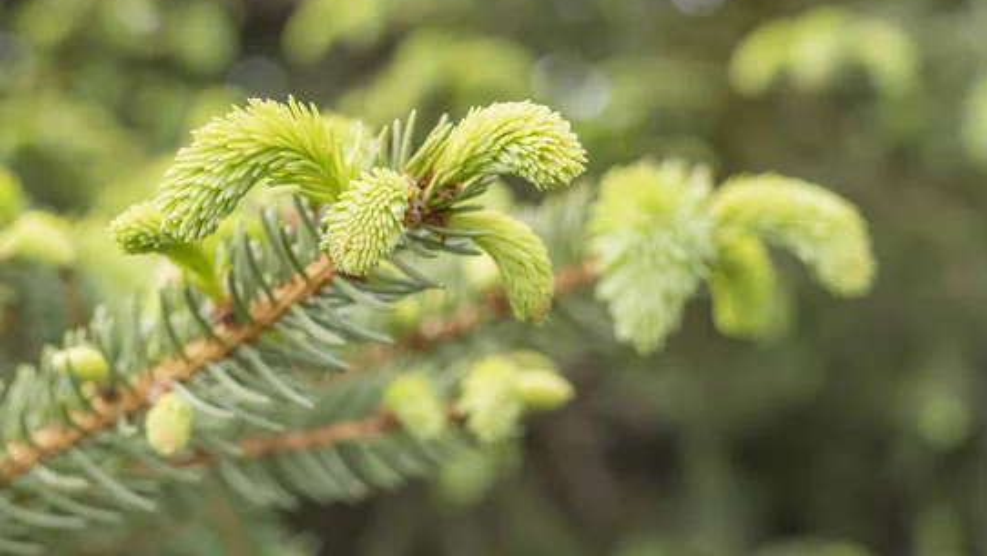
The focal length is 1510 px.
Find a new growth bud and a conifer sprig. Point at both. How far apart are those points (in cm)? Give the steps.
New growth bud: at (366, 221), depth ≈ 27.9 cm
Conifer sprig: at (252, 163), depth ≈ 28.4 cm
Offset across the image ≈ 2.5 cm
Depth offset = 28.4 − 27.9 = 0.5 cm
Straight-line distance = √(offset across the image² + depth offset²) = √(2.5² + 0.5²) = 2.5 cm
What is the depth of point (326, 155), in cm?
29.5
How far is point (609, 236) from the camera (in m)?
0.351
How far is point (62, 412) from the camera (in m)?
0.323
